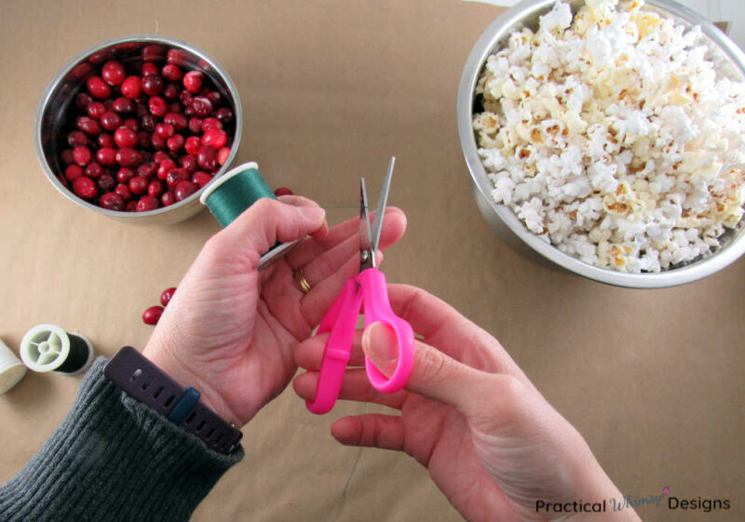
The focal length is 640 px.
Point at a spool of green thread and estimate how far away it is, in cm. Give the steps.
Position in the image: (240, 200)
Opposite edges: (223, 174), (278, 256)
Size in pixels = sqrt((278 - 223)^2 + (256 - 174)^2) = 99 px
True size ≈ 5.4 cm
Distance from the camera = focal length * true size / size in pixels = 640 * 5.4 / 99 = 34.9 cm
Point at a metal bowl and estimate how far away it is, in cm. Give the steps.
Position in the image: (76, 82)
Opposite edges: (35, 136), (237, 89)
Size in pixels = sqrt((237 - 35)^2 + (136 - 89)^2) = 207 px
True size ≈ 12.8 cm
Distance from the camera = focal length * true size / size in pixels = 640 * 12.8 / 207 = 39.6 cm
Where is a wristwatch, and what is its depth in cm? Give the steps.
Position in the image: (170, 400)
Opposite edges: (111, 359), (236, 447)
Size in pixels = sqrt((236 - 111)^2 + (447 - 359)^2) = 153 px
True size ≈ 7.2 cm
Distance from the camera = focal length * true size / size in pixels = 640 * 7.2 / 153 = 30.1 cm
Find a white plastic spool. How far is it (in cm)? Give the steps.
Position in the image: (50, 349)
Opposite edges: (20, 344), (92, 354)
Size in pixels = sqrt((92 - 20)^2 + (354 - 344)^2) = 73 px
True size ≈ 4.2 cm
Distance from the camera = focal length * true size / size in pixels = 640 * 4.2 / 73 = 36.8 cm
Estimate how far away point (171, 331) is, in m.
0.329
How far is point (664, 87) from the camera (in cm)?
35.5
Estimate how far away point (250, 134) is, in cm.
44.5
